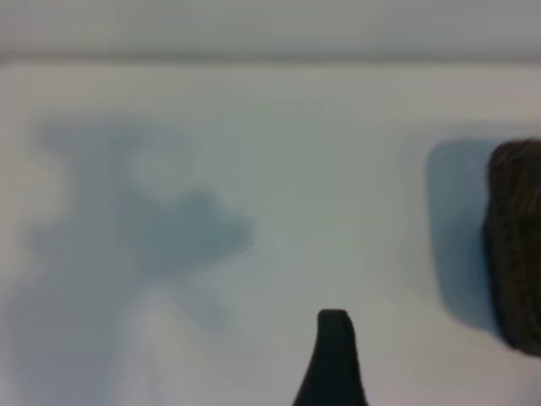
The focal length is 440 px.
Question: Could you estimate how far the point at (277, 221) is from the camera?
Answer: Looks like 18.4 in.

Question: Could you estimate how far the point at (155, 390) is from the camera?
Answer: Looks like 16.5 in.

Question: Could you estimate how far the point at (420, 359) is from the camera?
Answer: Looks like 17.0 in.

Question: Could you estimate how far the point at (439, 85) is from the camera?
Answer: Looks like 22.0 in.

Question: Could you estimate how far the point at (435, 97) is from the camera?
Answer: Looks like 21.7 in.

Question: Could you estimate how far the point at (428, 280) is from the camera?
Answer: Looks like 17.9 in.

